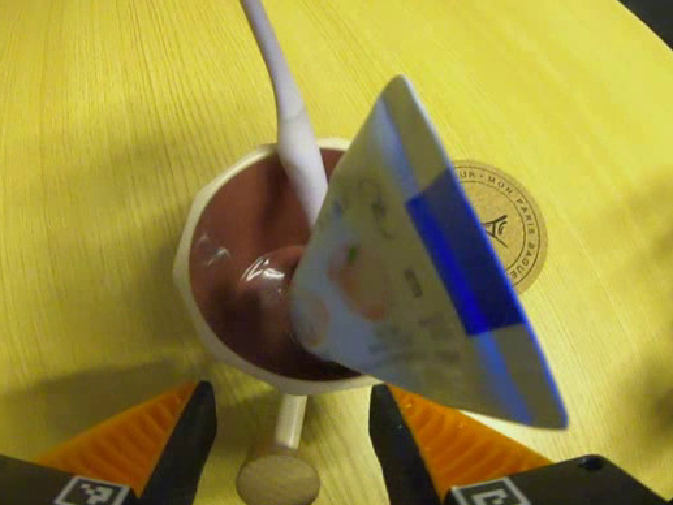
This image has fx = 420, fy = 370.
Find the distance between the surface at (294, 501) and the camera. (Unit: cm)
9.8 cm.
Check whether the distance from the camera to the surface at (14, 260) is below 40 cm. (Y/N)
Y.
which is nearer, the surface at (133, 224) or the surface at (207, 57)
The surface at (133, 224).
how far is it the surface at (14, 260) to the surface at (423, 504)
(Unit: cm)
24.0 cm.
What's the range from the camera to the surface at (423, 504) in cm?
8.2 cm.
